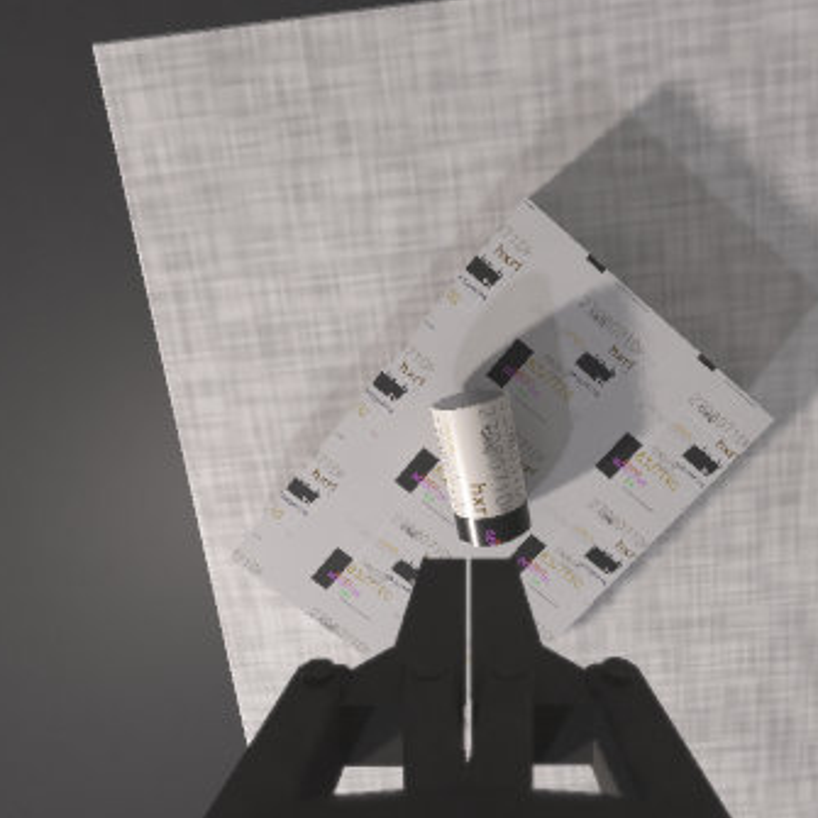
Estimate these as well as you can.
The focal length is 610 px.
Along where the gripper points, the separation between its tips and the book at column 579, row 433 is 156 mm.
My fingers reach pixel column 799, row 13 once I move 146 mm to the right, 174 mm up and 183 mm forward.
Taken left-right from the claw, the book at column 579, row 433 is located 51 mm to the right.
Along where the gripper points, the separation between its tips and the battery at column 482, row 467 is 124 mm.
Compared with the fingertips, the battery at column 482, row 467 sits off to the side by 5 mm to the right.
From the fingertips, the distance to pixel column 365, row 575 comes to 187 mm.
